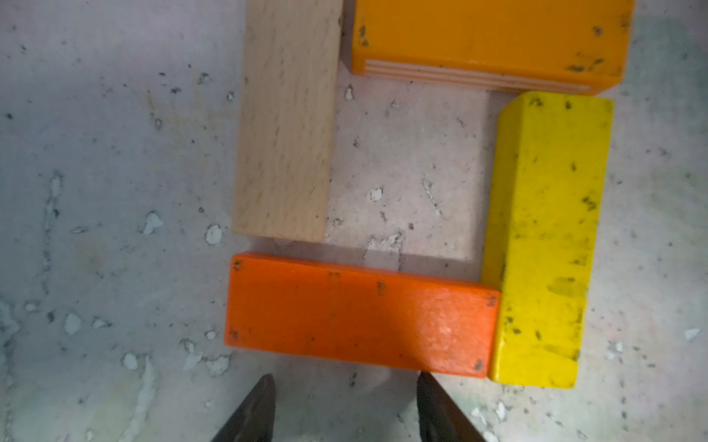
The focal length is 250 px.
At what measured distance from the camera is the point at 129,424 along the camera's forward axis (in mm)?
93

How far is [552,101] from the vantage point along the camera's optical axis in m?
0.08

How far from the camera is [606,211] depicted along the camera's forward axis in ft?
0.31

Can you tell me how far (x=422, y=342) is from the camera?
8.3cm

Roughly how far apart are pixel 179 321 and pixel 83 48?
0.09m

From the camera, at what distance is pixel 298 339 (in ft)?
0.27

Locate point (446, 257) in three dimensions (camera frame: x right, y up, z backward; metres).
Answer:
(0.037, -0.008, -0.092)

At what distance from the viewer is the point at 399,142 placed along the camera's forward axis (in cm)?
8.9

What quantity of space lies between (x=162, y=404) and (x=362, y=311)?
0.08 meters

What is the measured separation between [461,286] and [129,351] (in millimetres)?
121

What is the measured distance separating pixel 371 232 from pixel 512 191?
0.05 metres

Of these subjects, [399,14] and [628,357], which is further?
[628,357]

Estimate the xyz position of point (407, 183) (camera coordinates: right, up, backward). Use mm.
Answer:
(22, 18, -90)

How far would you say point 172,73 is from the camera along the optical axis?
8.6 cm

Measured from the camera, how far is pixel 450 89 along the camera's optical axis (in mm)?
89

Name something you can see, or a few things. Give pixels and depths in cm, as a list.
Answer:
- amber bar (487,38): 7.7 cm
- yellow bar (544,237): 8.0 cm
- tan bar (283,122): 7.6 cm
- orange bar (360,313): 8.1 cm
